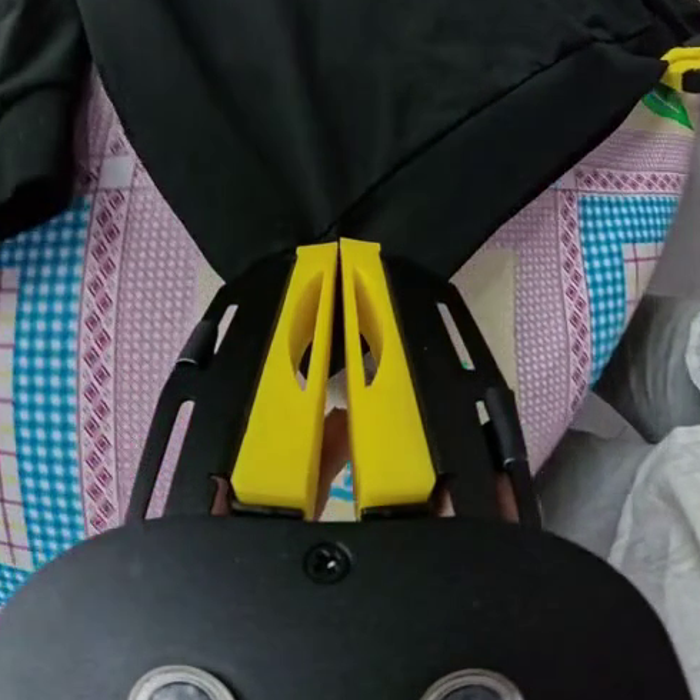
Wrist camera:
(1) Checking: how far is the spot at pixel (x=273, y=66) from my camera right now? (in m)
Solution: 0.167 m
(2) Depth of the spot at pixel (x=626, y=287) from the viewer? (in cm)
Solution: 25.1 cm
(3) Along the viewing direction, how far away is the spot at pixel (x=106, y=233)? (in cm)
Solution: 18.3 cm
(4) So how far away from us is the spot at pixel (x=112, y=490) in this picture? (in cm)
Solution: 19.2 cm
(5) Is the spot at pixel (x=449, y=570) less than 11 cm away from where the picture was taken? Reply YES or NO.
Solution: YES
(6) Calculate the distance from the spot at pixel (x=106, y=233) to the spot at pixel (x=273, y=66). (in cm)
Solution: 12.5 cm
